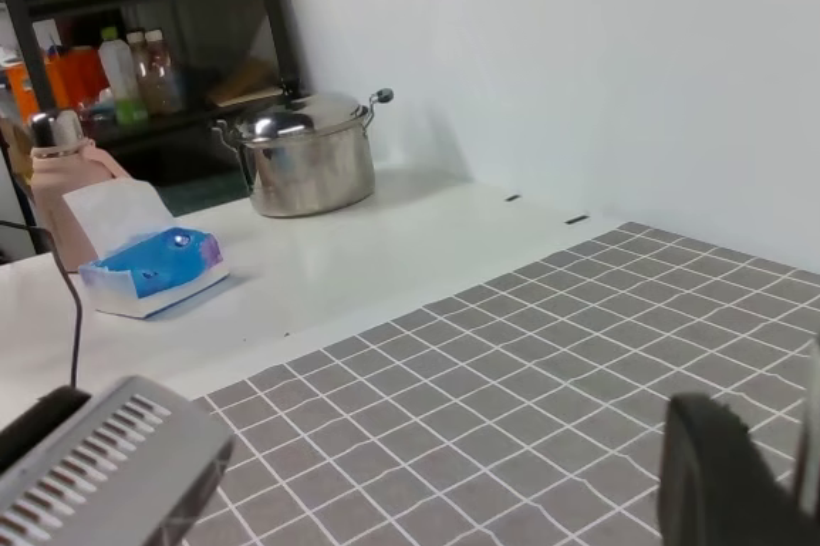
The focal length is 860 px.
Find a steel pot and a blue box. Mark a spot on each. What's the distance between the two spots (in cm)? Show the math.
Steel pot: pixel (306, 155), depth ≈ 134.3 cm
Blue box: pixel (149, 262), depth ≈ 106.2 cm
Offset across the image ≈ 22.6 cm
Depth offset = 134.3 − 106.2 = 28.1 cm
Total distance = √(offset across the image² + depth offset²) = √(22.6² + 28.1²) = 36.1 cm
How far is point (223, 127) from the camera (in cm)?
146.8
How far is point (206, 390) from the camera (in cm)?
81.8
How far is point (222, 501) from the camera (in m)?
0.636
